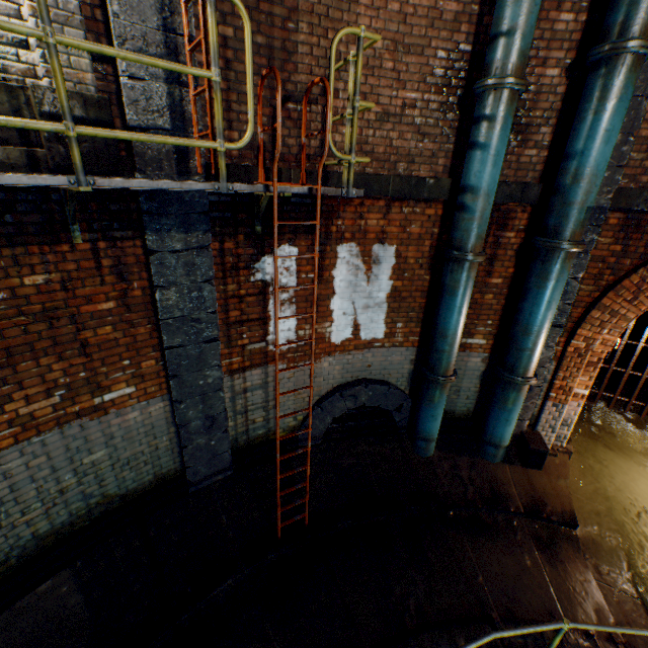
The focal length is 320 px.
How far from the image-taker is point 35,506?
3.59 metres

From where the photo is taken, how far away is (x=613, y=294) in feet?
16.1

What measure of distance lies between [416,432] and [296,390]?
3167 mm

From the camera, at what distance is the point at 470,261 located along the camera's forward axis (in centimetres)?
448

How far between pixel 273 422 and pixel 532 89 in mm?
6069

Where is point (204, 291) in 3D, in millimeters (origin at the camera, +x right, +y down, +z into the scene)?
(-1443, -396, 3896)

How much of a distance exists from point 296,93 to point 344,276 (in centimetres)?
236

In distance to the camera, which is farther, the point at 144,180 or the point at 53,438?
the point at 53,438

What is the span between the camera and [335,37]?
2.70 metres

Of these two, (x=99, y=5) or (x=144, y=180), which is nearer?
(x=144, y=180)

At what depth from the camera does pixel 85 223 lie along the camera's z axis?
3.14 meters

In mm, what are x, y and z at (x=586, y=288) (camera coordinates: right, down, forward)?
(4143, -567, 5109)

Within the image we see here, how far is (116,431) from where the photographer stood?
4004mm

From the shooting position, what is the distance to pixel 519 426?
6.05m

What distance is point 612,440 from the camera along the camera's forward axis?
23.9ft

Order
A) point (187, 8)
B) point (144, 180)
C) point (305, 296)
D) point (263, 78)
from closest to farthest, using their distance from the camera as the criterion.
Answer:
1. point (144, 180)
2. point (263, 78)
3. point (187, 8)
4. point (305, 296)

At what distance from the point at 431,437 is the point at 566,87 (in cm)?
550

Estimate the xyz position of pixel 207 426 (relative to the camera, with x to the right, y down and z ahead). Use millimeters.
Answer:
(-1661, 1460, 4602)

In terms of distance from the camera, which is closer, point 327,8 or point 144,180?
point 144,180

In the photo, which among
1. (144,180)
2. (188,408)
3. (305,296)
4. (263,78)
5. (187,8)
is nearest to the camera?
(144,180)

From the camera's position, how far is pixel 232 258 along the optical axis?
163 inches

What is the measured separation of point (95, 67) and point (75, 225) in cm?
137

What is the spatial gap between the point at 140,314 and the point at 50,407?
1.29 metres
